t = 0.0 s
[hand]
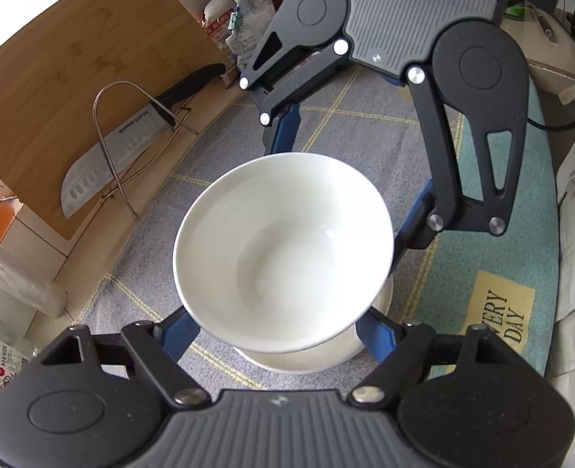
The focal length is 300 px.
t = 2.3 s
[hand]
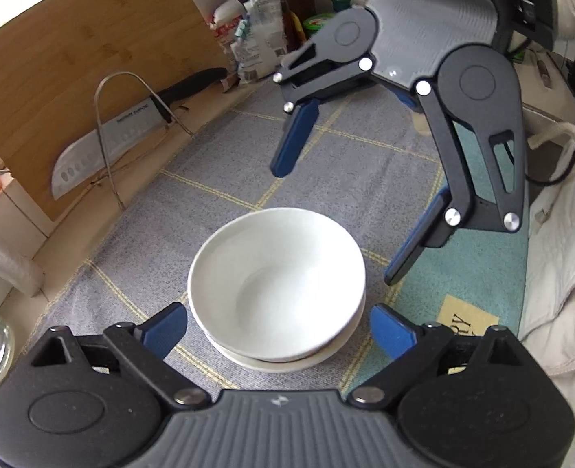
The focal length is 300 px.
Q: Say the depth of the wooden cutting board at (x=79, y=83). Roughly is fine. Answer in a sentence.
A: In this image, the depth of the wooden cutting board at (x=79, y=83) is roughly 27cm.
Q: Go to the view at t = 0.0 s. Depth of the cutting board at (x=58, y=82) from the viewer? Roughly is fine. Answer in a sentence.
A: The cutting board at (x=58, y=82) sits 25cm from the camera.
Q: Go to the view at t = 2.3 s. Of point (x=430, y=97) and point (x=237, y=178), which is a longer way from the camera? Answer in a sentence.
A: Depth comparison of point (x=430, y=97) and point (x=237, y=178): the farther is point (x=237, y=178).
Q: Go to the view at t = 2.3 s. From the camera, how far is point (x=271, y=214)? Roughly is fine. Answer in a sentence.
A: From where the picture was taken, point (x=271, y=214) is about 21cm away.
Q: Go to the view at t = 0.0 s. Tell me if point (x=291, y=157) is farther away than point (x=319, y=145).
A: no
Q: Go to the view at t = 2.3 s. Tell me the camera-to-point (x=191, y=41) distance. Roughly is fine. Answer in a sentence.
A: Measured from the camera, point (x=191, y=41) is 37cm away.
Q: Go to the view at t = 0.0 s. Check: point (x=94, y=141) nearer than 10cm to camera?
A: no
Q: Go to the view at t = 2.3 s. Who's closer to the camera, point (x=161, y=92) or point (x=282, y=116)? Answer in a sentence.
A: The nearer to the camera, of point (x=161, y=92) and point (x=282, y=116), is point (x=161, y=92).
